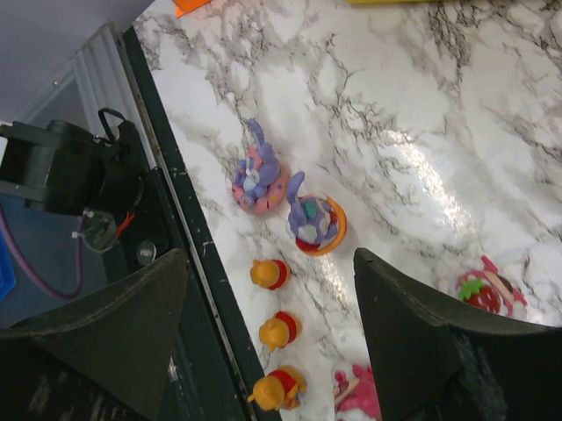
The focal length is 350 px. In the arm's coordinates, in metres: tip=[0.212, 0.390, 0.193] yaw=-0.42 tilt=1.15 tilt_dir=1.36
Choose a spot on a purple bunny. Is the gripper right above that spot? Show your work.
Purple bunny: at (256, 173)
Where the gripper would land: (359, 275)
Error right in the image ≈ -0.076 m
Error up in the image ≈ 0.092 m
Image right, in the arm's axes = (cos(yaw), sin(yaw)) = (cos(-0.42), sin(-0.42)) = (0.913, -0.408)
Image up, in the arm's axes = (-sin(yaw), cos(yaw)) = (0.408, 0.913)
Move = error right * image right + error up * image up = -0.076 * (0.913, -0.408) + 0.092 * (0.408, 0.913) = (-0.032, 0.115) m
Goal = tip + move = (0.212, 0.390) + (-0.032, 0.115) = (0.180, 0.505) m
Distance to move = sqrt((-0.032)^2 + 0.115^2) = 0.119 m
Lined up (within 0.02 m)? 0.119 >= 0.02, so no
